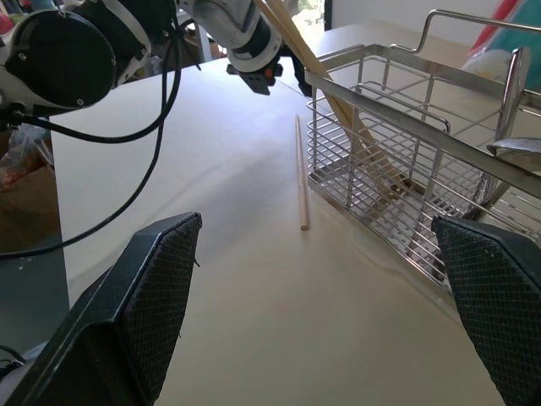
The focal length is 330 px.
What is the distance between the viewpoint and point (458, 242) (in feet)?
0.286

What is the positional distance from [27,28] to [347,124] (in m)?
0.242

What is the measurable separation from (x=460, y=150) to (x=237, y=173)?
11.23 inches

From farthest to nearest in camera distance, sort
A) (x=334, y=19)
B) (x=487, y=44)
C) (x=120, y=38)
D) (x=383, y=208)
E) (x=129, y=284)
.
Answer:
(x=334, y=19), (x=487, y=44), (x=383, y=208), (x=120, y=38), (x=129, y=284)

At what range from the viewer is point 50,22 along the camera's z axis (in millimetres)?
202

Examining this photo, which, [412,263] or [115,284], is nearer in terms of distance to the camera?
[115,284]

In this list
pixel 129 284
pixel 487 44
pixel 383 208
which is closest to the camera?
pixel 129 284

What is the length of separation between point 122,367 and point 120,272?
0.017 meters

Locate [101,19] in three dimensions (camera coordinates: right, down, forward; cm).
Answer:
(-11.8, -13.2, 23.7)

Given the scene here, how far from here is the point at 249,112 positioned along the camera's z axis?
1.758 ft

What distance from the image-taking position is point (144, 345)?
64 millimetres

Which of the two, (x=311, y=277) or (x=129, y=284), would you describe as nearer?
(x=129, y=284)

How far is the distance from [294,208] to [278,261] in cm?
7.6

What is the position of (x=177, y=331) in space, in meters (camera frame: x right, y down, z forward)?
(-0.022, 0.032, 0.081)

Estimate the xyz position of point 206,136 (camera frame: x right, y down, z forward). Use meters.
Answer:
(-0.088, -0.098, 0.494)

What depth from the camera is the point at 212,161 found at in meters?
0.447

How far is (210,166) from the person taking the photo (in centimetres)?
43.9

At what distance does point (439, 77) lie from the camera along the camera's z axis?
0.791 feet

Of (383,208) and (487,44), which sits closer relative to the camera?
(383,208)

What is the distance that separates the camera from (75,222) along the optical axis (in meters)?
0.378

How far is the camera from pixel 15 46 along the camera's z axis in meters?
0.204

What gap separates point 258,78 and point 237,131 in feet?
0.359

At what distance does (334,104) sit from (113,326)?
10.56 inches
